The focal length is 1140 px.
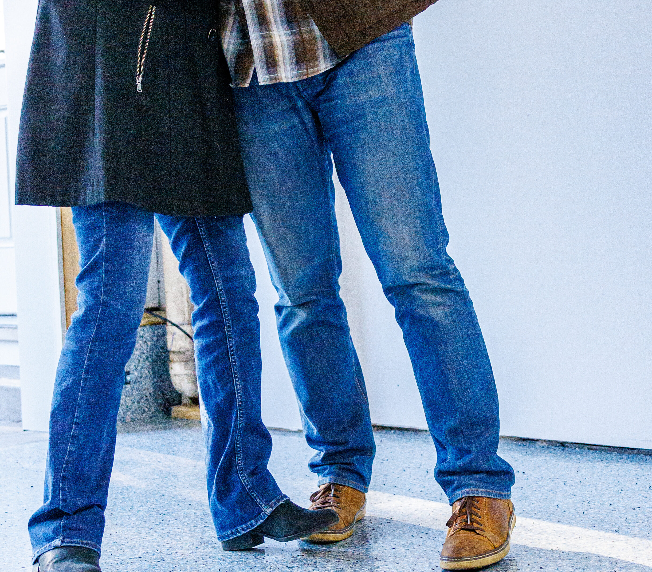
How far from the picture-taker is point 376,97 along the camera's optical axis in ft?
5.64

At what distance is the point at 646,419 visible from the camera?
2.31m

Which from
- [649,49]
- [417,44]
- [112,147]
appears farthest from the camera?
[417,44]

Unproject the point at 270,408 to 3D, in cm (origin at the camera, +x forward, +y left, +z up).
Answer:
(296, 14, -30)

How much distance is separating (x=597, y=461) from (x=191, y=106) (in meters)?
1.15

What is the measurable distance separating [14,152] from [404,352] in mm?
1612

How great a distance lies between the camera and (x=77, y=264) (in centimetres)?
319

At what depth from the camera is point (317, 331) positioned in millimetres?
1907

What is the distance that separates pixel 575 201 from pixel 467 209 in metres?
0.28

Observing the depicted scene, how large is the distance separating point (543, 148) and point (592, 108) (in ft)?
0.48

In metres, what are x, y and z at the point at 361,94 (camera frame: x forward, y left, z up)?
(1.72, -0.05, 0.29)

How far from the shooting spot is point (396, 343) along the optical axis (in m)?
2.72

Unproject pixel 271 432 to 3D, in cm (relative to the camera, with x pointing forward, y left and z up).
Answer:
(301, 14, -37)

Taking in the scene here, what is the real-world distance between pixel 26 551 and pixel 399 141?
93 cm

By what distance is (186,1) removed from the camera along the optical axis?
67.5 inches

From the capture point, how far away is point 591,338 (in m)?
2.37

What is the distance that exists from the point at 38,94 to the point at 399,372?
4.27 feet

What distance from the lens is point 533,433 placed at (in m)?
2.49

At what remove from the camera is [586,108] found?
7.61ft

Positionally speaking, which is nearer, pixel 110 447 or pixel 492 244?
pixel 110 447

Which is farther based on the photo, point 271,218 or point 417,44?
point 417,44

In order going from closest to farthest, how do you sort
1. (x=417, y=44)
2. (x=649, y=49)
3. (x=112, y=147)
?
(x=112, y=147)
(x=649, y=49)
(x=417, y=44)
